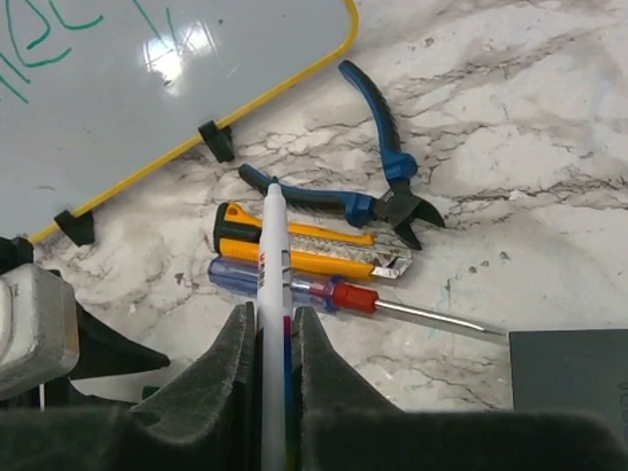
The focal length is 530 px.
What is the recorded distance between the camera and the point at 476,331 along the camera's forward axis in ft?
0.941

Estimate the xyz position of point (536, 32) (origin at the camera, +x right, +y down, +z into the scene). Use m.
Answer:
(0.142, -0.130, 0.339)

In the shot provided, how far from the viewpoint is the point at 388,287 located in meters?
0.315

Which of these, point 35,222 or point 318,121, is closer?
point 318,121

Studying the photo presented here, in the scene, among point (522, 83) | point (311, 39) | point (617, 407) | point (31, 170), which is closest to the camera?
point (617, 407)

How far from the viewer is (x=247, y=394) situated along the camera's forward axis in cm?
9.3

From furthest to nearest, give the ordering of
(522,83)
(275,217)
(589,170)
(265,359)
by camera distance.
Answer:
(522,83) → (589,170) → (275,217) → (265,359)

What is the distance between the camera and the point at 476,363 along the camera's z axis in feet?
0.922

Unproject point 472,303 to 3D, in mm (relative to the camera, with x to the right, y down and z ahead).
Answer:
(88, 38, 293)

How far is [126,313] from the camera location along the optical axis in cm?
39.2

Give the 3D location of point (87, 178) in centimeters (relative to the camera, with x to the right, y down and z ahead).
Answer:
(-17.6, -4.4, 40.4)

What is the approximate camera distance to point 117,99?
37.1 cm

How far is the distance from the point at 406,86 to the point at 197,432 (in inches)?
13.26

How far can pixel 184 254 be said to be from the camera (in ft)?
1.279

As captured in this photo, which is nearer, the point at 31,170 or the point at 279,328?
the point at 279,328

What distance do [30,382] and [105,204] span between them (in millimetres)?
258

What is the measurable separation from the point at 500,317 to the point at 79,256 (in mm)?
334

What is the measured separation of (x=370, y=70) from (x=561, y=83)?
5.06 inches

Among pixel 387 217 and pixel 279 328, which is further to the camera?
pixel 387 217

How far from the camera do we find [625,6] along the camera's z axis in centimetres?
32.1

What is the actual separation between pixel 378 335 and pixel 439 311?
0.126 feet

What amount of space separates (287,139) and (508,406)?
9.15 inches

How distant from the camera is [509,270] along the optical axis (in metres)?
0.292
